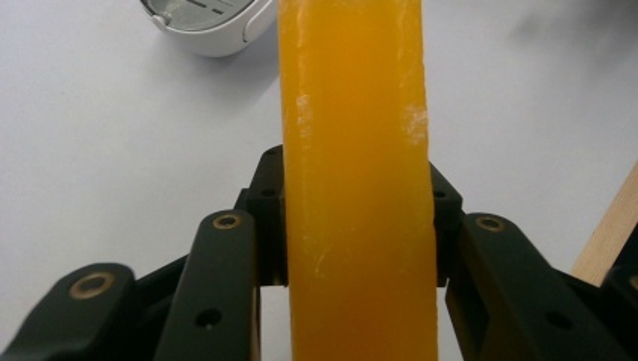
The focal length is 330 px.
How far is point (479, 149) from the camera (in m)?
0.228
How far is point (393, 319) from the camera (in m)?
0.074
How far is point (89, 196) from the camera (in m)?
0.213
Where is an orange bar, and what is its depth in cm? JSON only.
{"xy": [360, 208], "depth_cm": 7.4}
